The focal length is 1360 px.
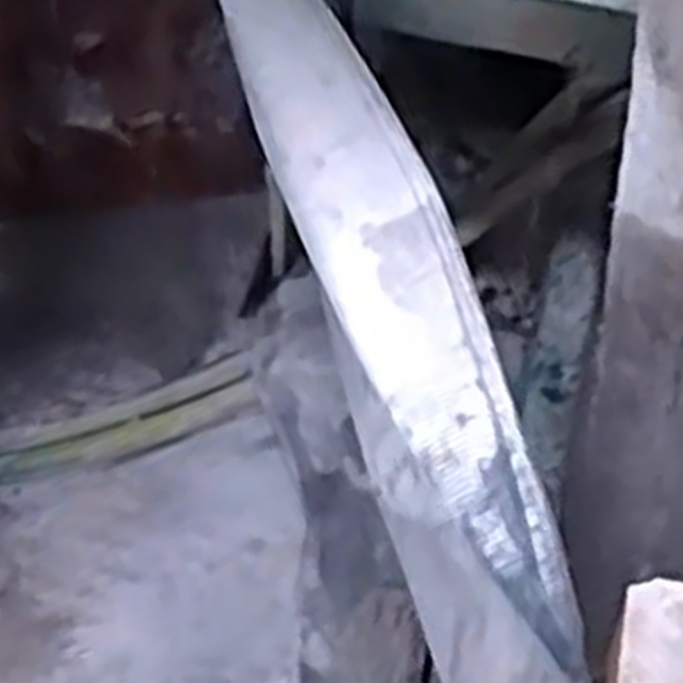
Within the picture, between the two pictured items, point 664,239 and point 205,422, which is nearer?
point 664,239

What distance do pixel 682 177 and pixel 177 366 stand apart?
0.76 meters

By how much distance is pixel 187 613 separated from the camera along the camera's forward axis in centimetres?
131.4

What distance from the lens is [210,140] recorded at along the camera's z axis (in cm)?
145.4

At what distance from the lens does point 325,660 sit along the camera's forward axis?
4.223ft

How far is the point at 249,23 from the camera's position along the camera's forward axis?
0.86 metres

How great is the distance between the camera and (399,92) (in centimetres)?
157.5

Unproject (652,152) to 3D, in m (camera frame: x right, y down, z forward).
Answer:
(0.187, -0.114, 0.835)

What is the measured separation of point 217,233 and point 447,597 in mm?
683

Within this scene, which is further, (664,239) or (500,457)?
(664,239)

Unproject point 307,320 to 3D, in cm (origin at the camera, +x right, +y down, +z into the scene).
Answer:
(-3.6, -2.2, 143.3)

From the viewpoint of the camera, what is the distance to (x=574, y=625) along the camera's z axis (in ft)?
2.08

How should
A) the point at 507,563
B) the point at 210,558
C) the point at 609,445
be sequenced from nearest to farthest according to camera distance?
the point at 507,563
the point at 609,445
the point at 210,558

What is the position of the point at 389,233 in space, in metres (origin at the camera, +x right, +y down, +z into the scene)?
(0.027, -0.062, 0.795)

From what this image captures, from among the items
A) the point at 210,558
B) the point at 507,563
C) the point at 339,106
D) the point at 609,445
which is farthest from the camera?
the point at 210,558

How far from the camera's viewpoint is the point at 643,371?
3.057ft

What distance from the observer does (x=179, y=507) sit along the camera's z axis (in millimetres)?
1367

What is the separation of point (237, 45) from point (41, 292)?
70.0 centimetres

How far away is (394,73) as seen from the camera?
1566 mm

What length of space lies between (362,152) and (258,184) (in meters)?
0.71

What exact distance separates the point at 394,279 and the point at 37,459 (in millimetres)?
699

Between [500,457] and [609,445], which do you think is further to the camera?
[609,445]

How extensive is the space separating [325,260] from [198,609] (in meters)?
0.61
